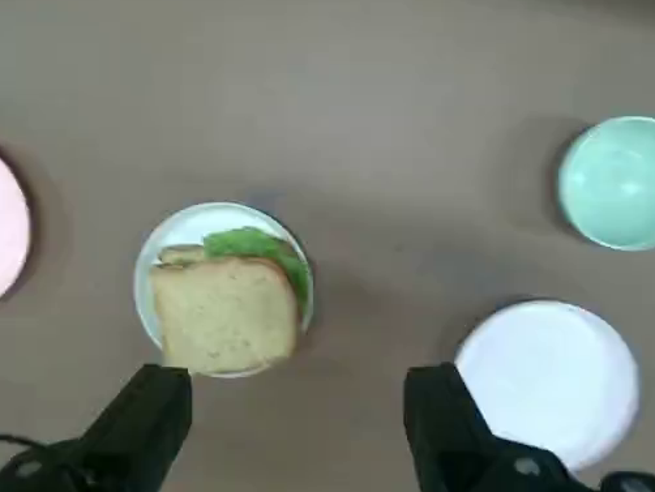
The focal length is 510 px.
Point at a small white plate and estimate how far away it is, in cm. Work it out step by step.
Location: (547, 372)
Endpoints: (467, 339), (634, 415)
Size in pixels = √((634 − 467)² + (415 − 339)²) = 183 px
True size ≈ 19.0 cm
Depth = focal length × true size ÷ size in pixels = 510 × 19.0 ÷ 183 = 53.0 cm
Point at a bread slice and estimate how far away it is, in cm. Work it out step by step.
Location: (226, 311)
Endpoints: (161, 324), (296, 305)
Size in pixels = √((296 − 161)² + (324 − 305)²) = 136 px
True size ≈ 13.5 cm
Depth = focal length × true size ÷ size in pixels = 510 × 13.5 ÷ 136 = 50.6 cm
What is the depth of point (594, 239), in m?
0.469
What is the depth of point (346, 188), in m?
0.522
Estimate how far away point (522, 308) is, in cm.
50.8
